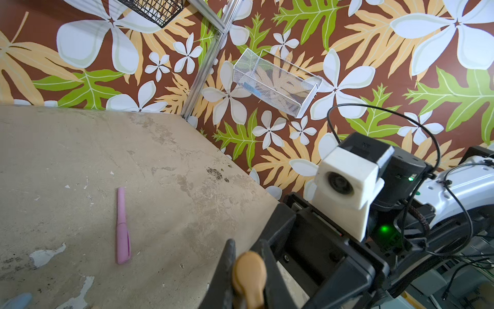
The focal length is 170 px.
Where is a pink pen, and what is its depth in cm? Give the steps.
Location: (123, 227)
Edges: (123, 187), (123, 263)
Size in the image = 263 - 187 = 76 px
True size ≈ 13.3 cm
Depth = focal length · true size / size in the image = 170 · 13.3 / 76 = 29.8 cm
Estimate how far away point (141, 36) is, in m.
0.500
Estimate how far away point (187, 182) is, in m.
0.456
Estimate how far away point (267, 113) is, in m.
0.703
